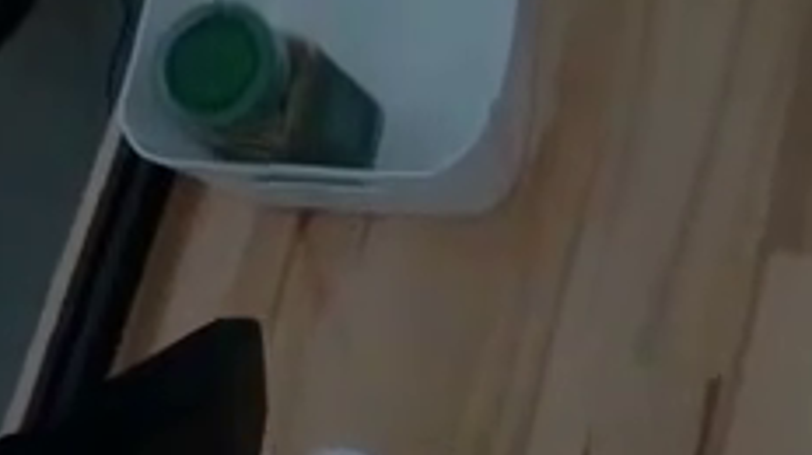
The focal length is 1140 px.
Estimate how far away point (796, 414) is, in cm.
40.0
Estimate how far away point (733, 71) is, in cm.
44.4
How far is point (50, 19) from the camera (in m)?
1.56
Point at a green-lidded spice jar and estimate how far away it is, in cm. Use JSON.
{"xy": [257, 85], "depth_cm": 36.5}
